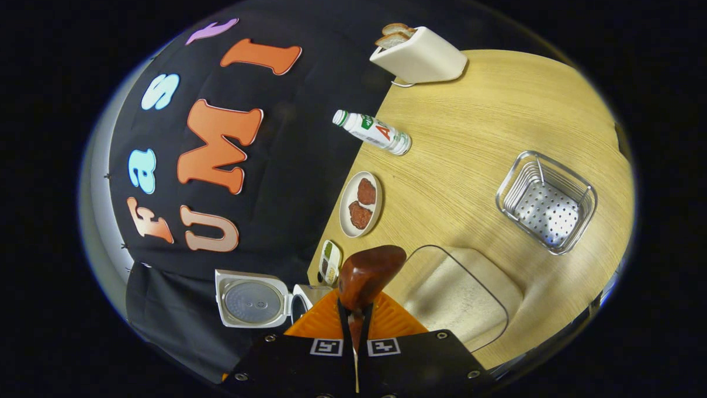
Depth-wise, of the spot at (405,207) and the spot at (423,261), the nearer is the spot at (423,261).
